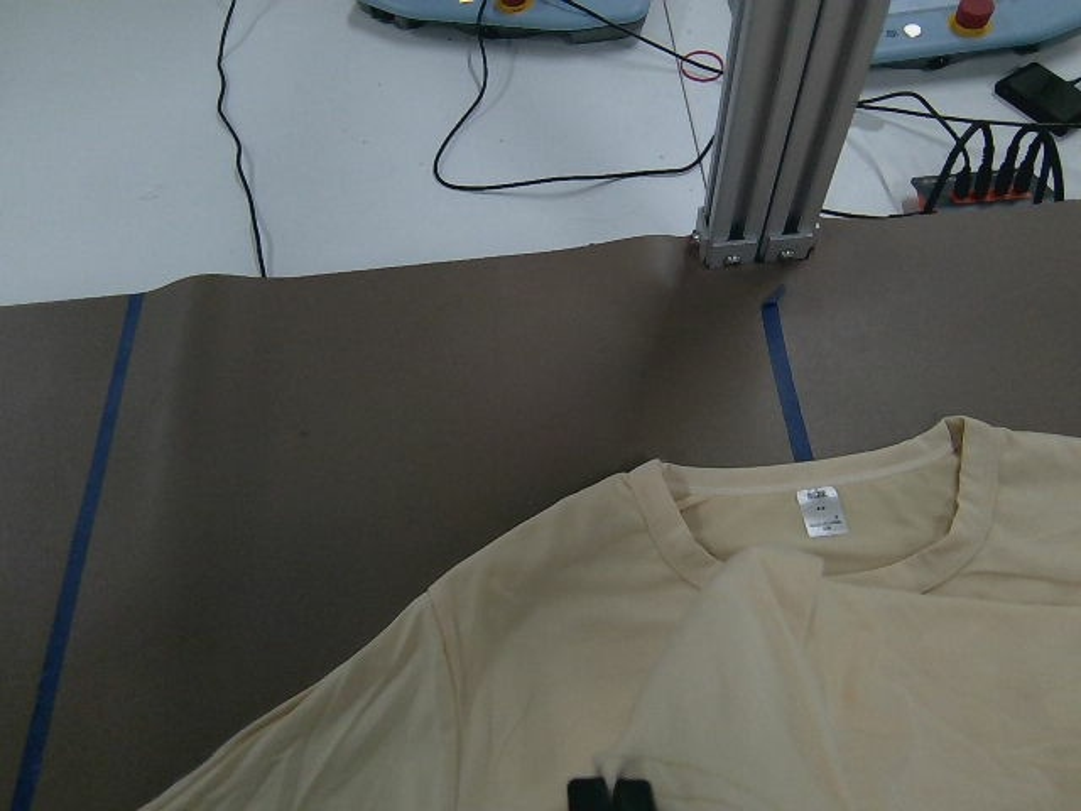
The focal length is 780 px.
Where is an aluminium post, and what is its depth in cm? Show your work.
Position in the image: (767, 117)
Opposite edges: (716, 121), (843, 141)
Span in pixels = sqrt((843 - 716)^2 + (141 - 121)^2) = 129 px
Real span: about 6.6 cm
Depth = focal length * real span / span in pixels = 780 * 6.6 / 129 = 39.9 cm
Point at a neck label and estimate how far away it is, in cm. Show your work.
Position in the image: (818, 509)
Opposite edges: (816, 489), (829, 536)
Span in pixels = sqrt((829 - 816)^2 + (536 - 489)^2) = 49 px
Real span: about 2.5 cm
Depth = focal length * real span / span in pixels = 780 * 2.5 / 49 = 39.8 cm
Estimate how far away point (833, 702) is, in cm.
35.2
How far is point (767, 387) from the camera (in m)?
0.442
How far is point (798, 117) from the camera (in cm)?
38.4
